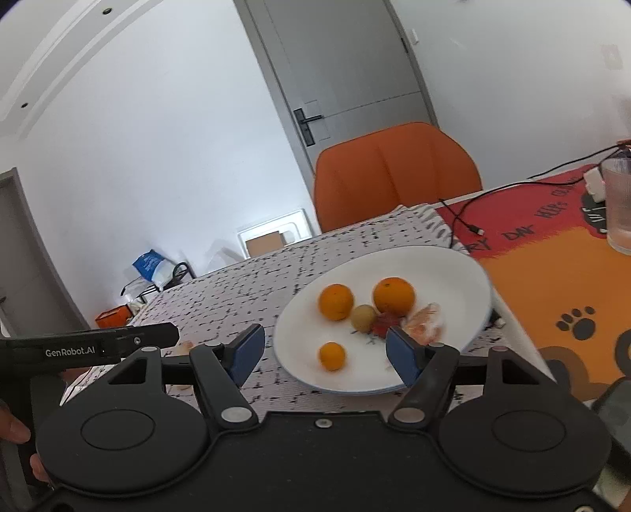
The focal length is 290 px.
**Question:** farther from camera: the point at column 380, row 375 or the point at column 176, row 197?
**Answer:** the point at column 176, row 197

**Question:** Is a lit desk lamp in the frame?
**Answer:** nope

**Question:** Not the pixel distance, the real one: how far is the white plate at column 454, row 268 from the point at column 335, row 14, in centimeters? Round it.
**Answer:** around 181cm

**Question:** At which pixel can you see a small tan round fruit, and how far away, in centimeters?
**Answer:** column 363, row 317, 27cm

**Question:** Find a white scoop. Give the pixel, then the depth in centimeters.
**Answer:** I can't tell, because I don't see any white scoop.

